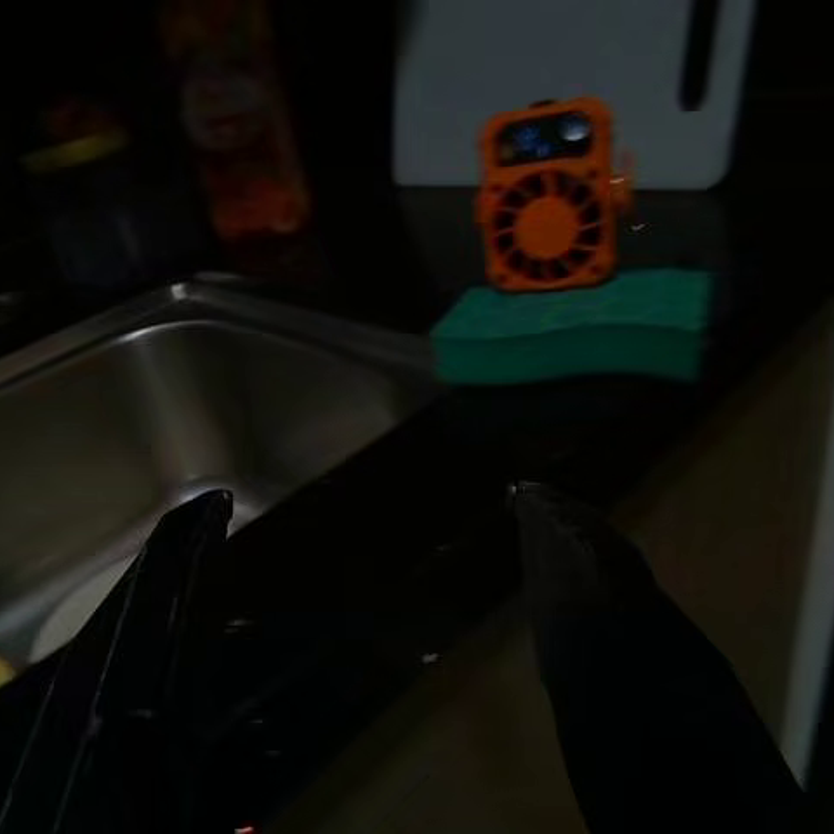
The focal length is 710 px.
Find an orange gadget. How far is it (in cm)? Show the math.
Pixel: (551, 195)
Edges: (539, 104), (564, 286)
Apparent size = √((564 − 539)² + (286 − 104)²) = 184 px
Physical size ≈ 8.5 cm
Distance from the camera = focal length × physical size / apparent size = 710 × 8.5 / 184 = 32.8 cm
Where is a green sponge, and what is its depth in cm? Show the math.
Pixel: (640, 322)
Edges: (433, 329), (706, 324)
Apparent size = √((706 − 433)² + (329 − 324)²) = 273 px
Physical size ≈ 11.4 cm
Distance from the camera = focal length × physical size / apparent size = 710 × 11.4 / 273 = 29.6 cm
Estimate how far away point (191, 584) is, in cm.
8.3
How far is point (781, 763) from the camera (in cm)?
6.5
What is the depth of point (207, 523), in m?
0.10
